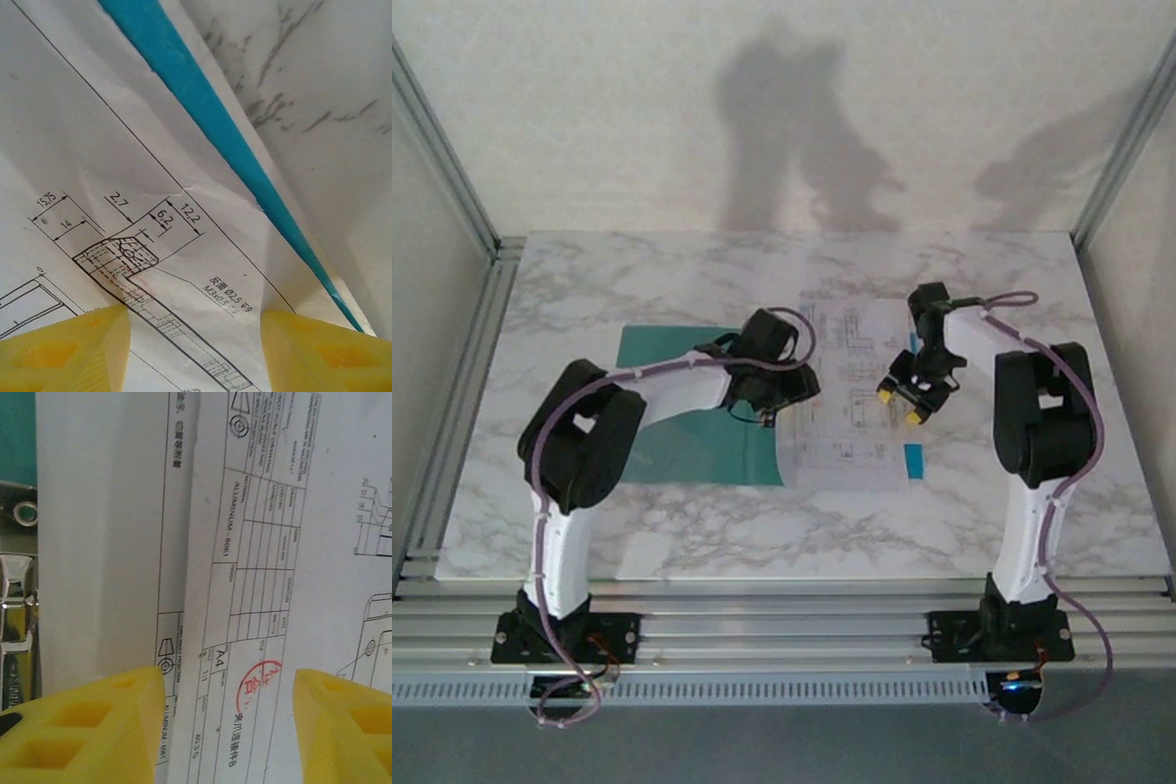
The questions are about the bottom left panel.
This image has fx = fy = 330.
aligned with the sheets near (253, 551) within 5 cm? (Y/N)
Y
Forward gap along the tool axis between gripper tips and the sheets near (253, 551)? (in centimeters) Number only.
3.3
